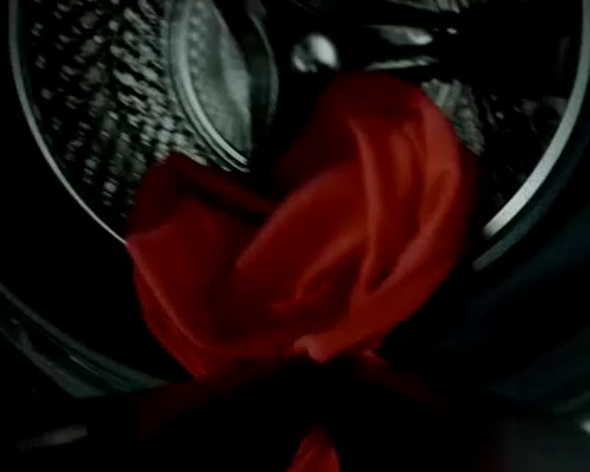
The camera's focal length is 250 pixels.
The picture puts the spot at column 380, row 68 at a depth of 34.5 cm.
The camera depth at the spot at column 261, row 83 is 37.8 cm.
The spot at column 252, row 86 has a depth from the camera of 38.5 cm.
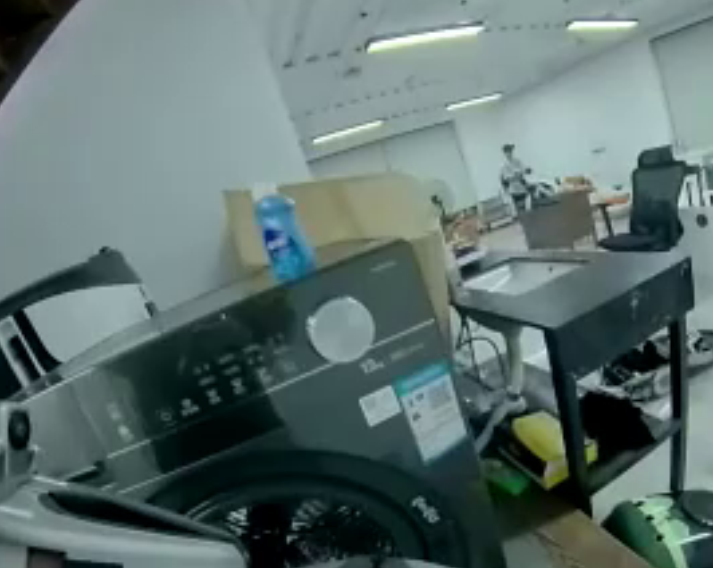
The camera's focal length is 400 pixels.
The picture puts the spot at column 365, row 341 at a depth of 38.5 cm.
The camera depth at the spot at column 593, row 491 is 84.6 cm.
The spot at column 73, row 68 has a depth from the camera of 132.1 cm.
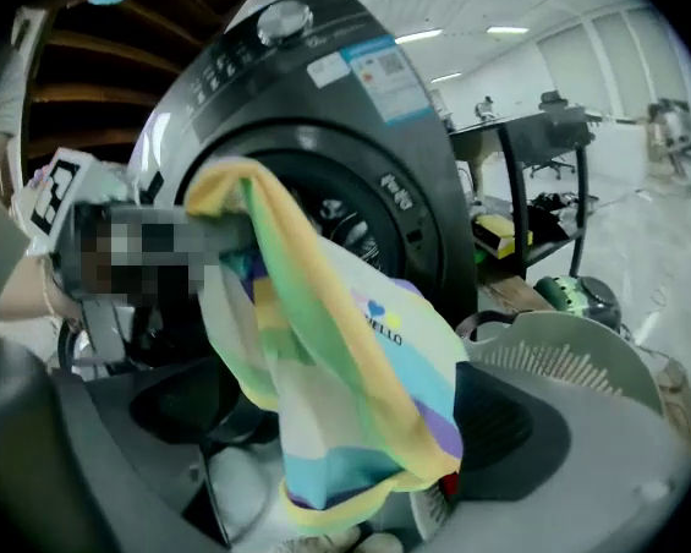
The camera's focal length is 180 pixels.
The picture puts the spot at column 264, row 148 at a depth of 18.5 cm.
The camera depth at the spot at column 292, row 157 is 19.1 cm.
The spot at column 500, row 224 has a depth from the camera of 62.9 cm.
